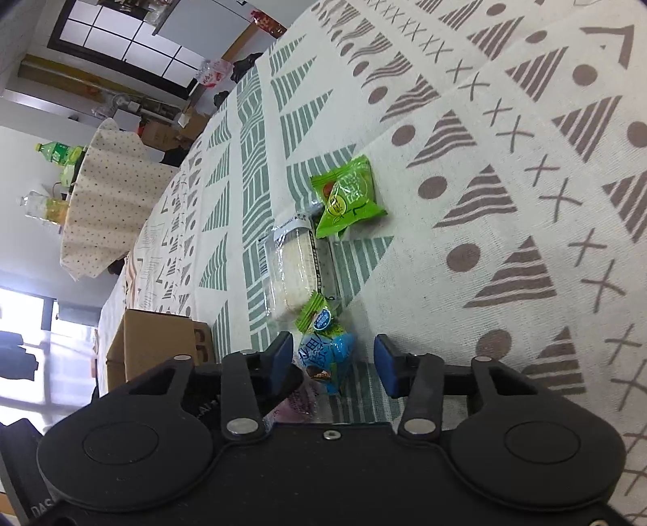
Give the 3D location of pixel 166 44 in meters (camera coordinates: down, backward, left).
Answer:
(-2.109, -1.967, 1.571)

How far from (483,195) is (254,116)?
1.004 feet

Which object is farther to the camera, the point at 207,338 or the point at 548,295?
the point at 207,338

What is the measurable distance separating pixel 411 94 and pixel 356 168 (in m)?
0.067

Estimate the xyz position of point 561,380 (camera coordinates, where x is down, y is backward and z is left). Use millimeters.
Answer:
(47, -91, -95)

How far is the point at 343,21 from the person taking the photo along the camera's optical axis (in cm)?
24.9

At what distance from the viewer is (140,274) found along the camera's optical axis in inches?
24.28

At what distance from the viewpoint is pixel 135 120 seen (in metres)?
2.135

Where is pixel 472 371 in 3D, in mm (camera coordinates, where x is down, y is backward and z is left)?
(33, -83, -44)

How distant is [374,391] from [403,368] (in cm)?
6.5

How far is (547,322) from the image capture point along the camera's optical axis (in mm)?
103

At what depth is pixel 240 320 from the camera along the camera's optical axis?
258 mm

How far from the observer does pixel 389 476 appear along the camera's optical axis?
0.142ft

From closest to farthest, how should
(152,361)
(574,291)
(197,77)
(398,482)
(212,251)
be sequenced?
(398,482) < (574,291) < (152,361) < (212,251) < (197,77)

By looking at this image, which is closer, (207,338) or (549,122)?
(549,122)

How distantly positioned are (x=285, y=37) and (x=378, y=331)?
415 mm

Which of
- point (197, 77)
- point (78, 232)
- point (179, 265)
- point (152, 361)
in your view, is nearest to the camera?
point (152, 361)

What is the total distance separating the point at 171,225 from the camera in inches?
20.32

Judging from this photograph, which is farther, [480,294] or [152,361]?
[152,361]

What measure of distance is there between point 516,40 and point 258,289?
272 millimetres

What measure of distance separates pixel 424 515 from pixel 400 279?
0.131 metres

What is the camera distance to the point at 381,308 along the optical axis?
16.3 cm

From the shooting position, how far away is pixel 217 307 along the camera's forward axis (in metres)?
0.294
